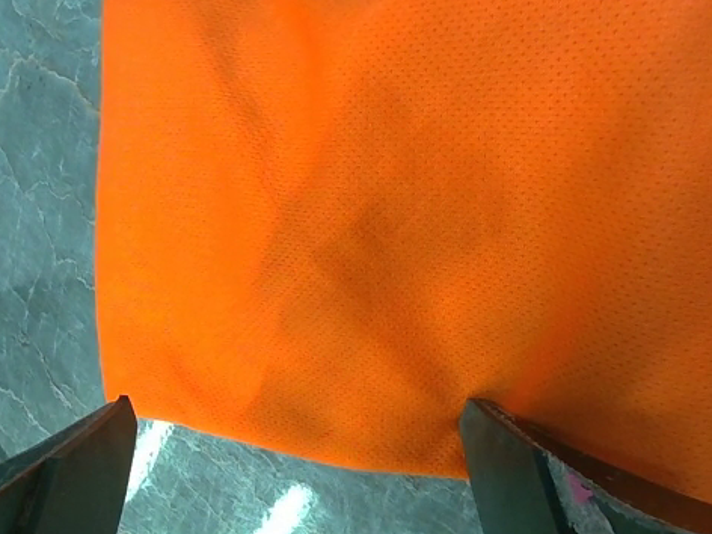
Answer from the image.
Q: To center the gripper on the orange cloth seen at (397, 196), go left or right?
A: right
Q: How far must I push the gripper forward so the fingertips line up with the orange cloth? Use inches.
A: 1.2
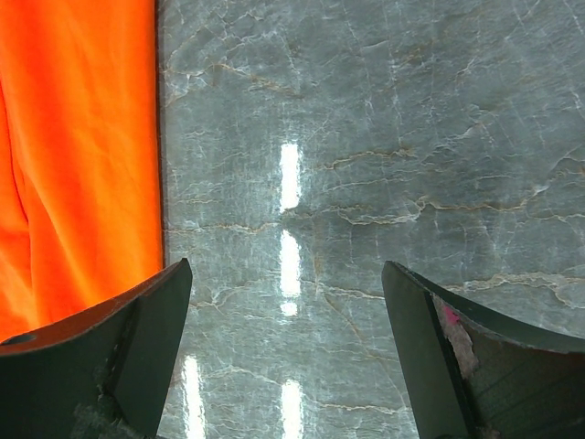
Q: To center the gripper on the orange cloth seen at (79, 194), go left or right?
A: left
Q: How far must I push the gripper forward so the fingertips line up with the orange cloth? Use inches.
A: 3.2
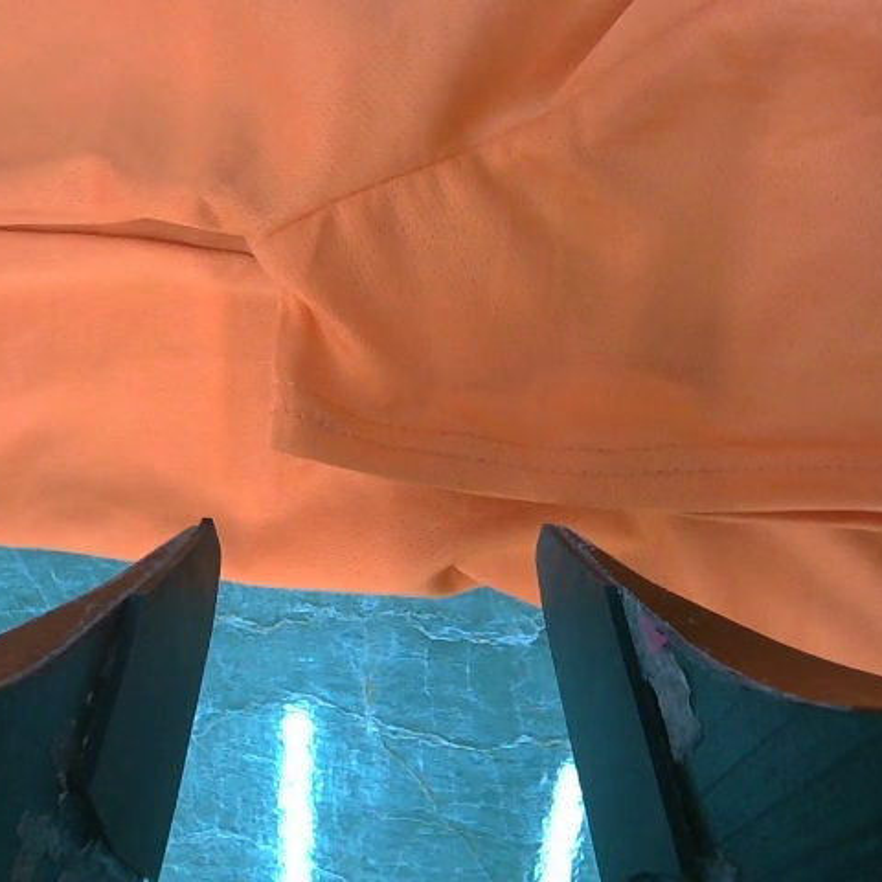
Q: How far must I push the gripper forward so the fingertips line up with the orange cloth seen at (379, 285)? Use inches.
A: 2.1
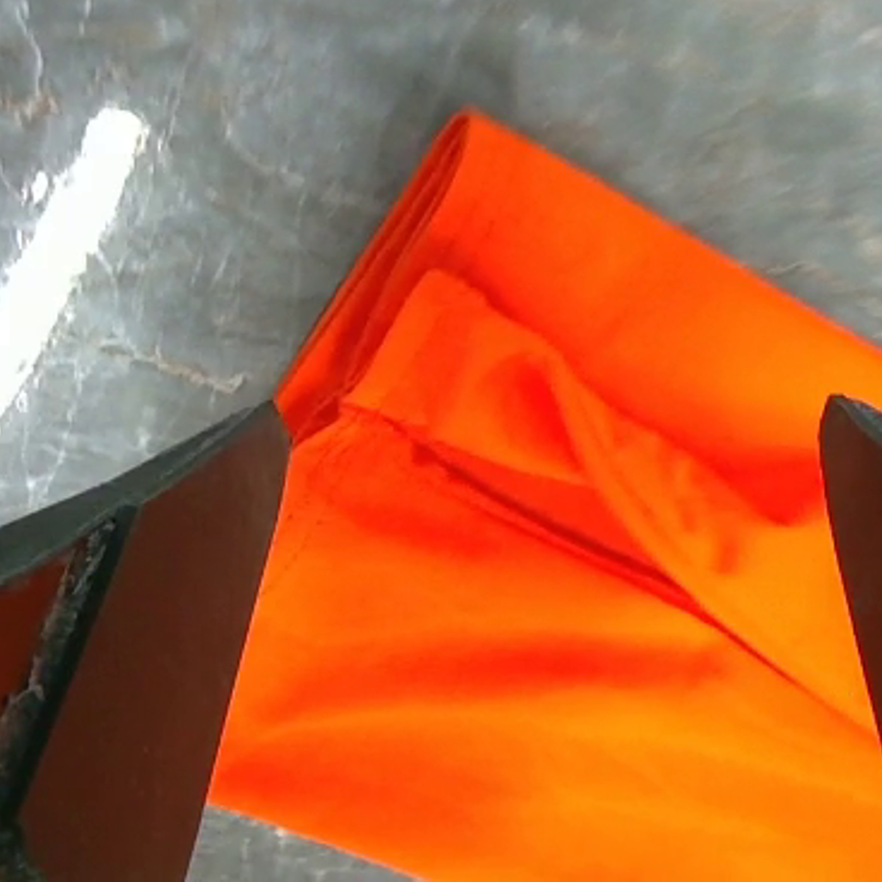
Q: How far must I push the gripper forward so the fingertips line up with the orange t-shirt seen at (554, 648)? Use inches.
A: 0.6
